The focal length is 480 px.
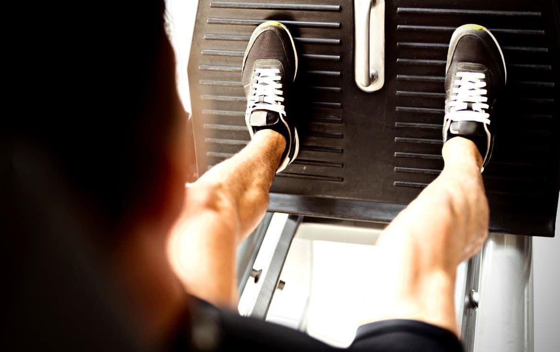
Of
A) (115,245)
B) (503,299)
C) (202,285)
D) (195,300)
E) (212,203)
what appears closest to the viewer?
(115,245)

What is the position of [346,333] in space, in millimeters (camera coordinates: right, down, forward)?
(196, 461, 1407)

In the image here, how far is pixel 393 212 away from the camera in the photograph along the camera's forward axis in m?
1.29

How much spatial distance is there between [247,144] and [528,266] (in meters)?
0.76

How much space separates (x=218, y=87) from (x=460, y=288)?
81 centimetres

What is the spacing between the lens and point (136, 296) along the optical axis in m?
0.44

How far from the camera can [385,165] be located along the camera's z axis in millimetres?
1248

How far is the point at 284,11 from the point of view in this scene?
3.90 ft

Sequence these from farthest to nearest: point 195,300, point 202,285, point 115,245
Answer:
1. point 202,285
2. point 195,300
3. point 115,245

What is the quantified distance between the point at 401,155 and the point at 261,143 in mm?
366

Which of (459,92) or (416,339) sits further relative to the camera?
(459,92)

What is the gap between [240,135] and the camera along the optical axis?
1.32 m

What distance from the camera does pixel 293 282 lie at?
60.1 inches

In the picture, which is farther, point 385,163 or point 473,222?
point 385,163

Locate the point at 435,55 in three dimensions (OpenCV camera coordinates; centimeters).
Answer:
(37, -29, 115)

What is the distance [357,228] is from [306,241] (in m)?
0.16

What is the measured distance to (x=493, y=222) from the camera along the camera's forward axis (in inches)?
46.9

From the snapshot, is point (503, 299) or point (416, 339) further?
point (503, 299)

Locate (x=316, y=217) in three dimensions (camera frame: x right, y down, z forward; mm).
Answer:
(111, 127, 1463)

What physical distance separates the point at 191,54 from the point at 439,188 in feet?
2.38

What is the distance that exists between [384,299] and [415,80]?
652 millimetres

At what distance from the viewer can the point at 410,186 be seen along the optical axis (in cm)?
124

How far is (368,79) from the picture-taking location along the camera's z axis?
1167mm
